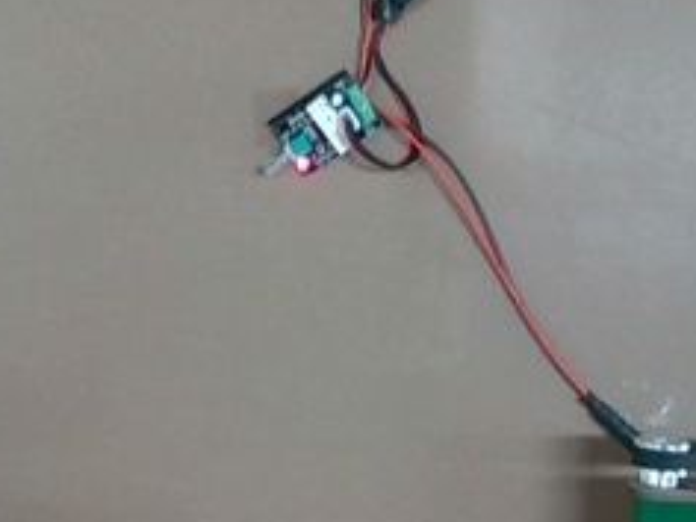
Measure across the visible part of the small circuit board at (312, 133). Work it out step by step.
Actual size ≈ 6.3 cm
Endpoints: (264, 165), (365, 98)
Size in pixels = √((365 − 264)² + (165 − 98)²) = 121 px
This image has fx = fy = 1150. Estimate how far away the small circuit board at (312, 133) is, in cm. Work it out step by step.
Distance from the camera = focal length × actual size ÷ size in pixels = 1150 × 6.3 ÷ 121 = 59.9 cm
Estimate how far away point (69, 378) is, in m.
0.606
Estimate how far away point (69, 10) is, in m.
0.591
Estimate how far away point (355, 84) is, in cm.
58.9
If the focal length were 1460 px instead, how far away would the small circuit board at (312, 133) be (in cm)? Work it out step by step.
Distance from the camera = focal length × actual size ÷ size in pixels = 1460 × 6.3 ÷ 121 = 76.0 cm
